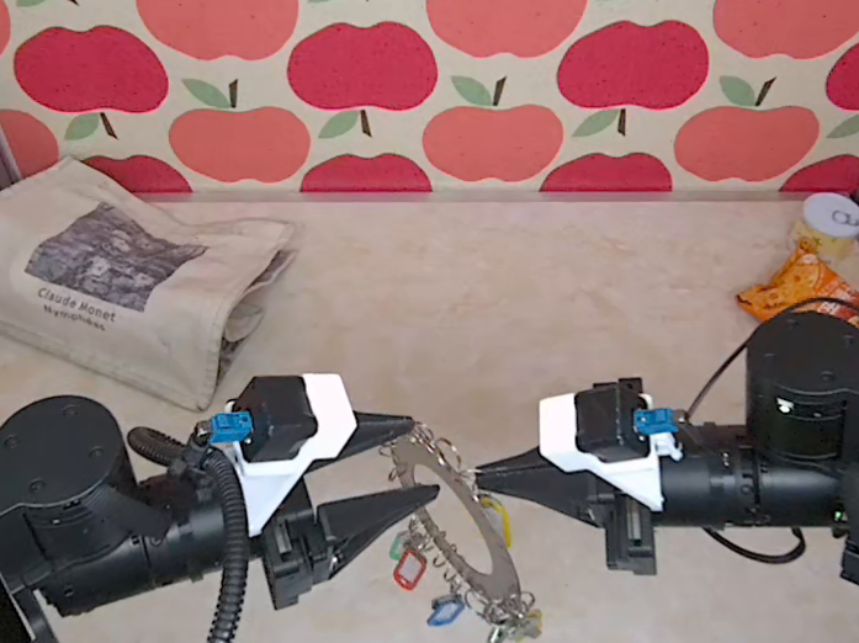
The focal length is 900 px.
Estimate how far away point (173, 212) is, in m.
1.231
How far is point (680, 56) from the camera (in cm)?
111.6
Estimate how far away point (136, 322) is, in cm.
102.2
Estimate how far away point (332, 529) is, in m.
0.453
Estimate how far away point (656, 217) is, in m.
1.224
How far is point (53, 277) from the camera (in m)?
1.056
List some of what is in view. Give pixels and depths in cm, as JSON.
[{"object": "printed canvas tote bag", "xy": [74, 265], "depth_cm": 106.1}, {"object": "small yellow white can", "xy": [830, 218], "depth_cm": 113.7}]
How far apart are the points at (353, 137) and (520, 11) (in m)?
0.276
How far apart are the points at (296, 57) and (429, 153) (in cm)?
23.3
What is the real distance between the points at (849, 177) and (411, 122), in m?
0.612
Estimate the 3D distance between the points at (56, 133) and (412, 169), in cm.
48.4
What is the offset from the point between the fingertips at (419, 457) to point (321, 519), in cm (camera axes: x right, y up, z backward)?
-5.1, -1.9, 6.2
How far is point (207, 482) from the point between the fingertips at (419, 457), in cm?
12.1
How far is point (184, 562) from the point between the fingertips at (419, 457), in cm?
14.1
